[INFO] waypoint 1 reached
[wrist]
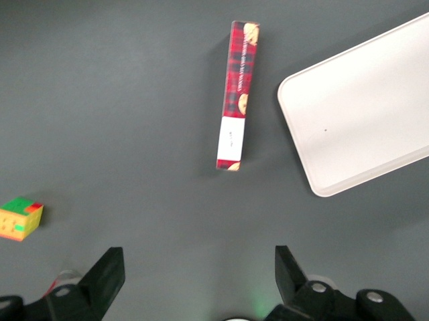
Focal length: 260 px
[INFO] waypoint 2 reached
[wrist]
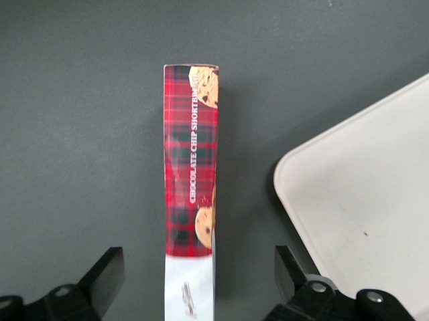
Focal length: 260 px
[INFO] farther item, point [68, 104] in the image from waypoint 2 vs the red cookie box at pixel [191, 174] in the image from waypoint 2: Point [68, 104] in the image from waypoint 2.
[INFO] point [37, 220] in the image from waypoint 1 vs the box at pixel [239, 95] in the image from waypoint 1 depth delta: 0.144 metres.
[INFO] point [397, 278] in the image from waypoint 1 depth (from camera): 0.616 metres.
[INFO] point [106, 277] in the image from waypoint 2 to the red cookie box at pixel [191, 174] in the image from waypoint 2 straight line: 0.088 metres.
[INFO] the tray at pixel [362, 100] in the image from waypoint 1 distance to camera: 0.496 metres.
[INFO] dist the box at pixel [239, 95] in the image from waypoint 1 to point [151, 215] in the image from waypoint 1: 0.321 metres.
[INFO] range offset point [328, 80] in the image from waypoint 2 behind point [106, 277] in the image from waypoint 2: 0.151 metres.
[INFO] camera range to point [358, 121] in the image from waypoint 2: 0.278 metres.
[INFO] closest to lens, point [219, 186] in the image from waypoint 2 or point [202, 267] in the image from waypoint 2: Point [202, 267] in the image from waypoint 2.
